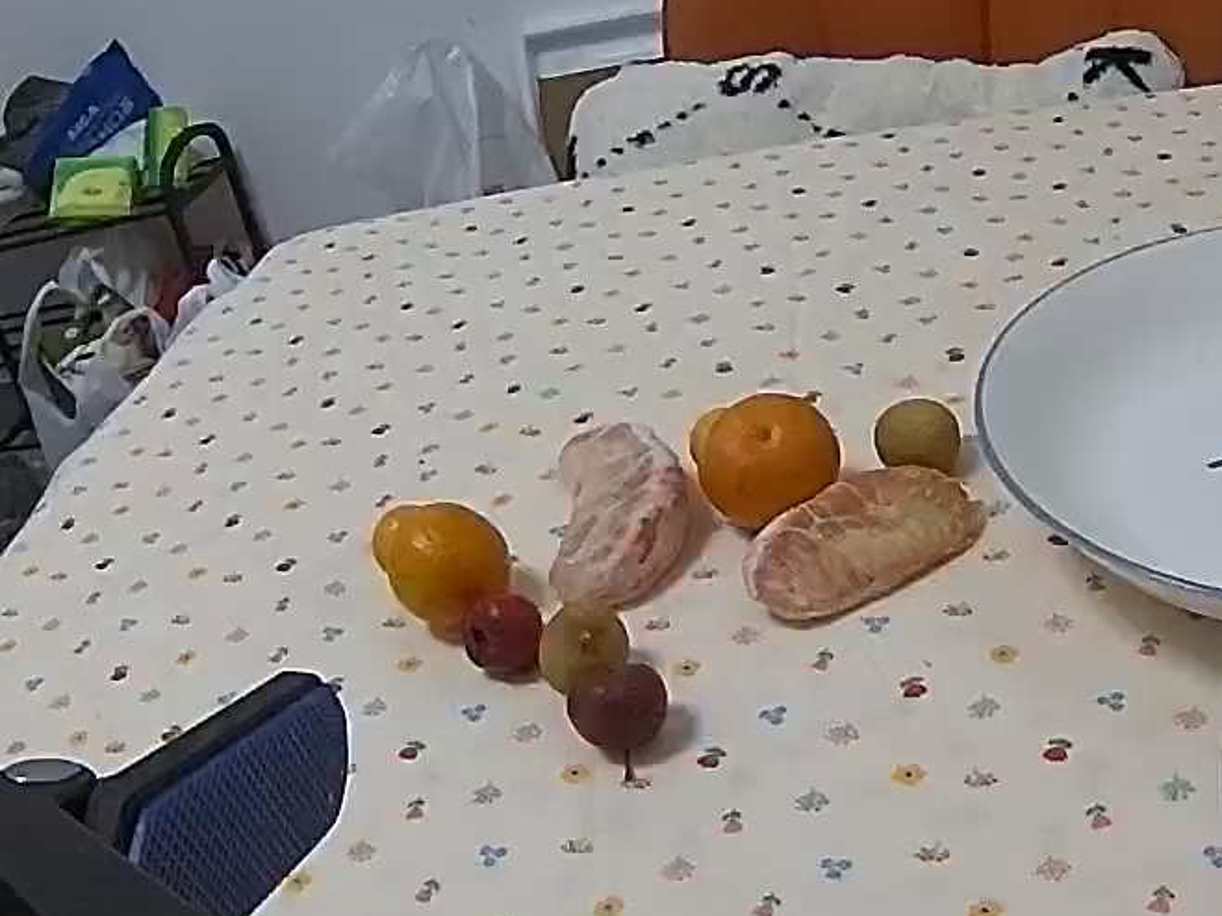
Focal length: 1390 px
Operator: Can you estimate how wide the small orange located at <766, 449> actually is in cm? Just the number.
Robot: 4.3
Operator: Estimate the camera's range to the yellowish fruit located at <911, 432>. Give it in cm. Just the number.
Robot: 43.6
